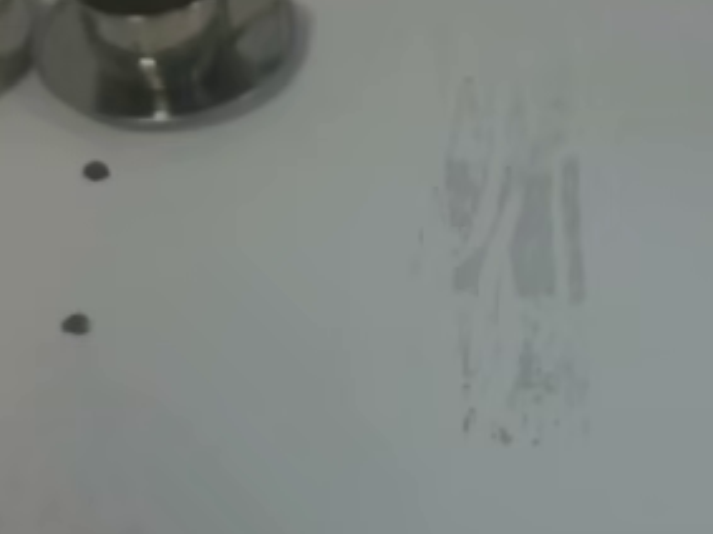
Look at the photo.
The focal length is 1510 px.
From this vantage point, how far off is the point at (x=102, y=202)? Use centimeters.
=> Approximately 51.9 cm.
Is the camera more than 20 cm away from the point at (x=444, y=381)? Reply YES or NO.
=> YES.
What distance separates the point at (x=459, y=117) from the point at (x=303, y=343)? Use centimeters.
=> Approximately 11.7 cm.
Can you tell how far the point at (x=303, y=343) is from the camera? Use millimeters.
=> Approximately 467 mm.
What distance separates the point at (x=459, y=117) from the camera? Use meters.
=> Approximately 0.538 m.
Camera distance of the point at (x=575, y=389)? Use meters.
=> Approximately 0.447 m.
